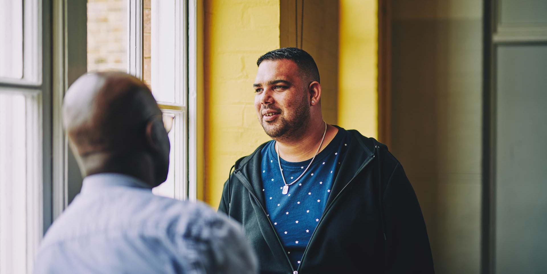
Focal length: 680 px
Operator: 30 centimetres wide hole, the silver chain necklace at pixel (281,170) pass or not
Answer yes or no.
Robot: Yes
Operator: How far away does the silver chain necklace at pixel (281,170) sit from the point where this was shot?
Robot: 204 centimetres, roughly.
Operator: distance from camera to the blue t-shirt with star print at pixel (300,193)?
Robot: Estimated at 197 centimetres.
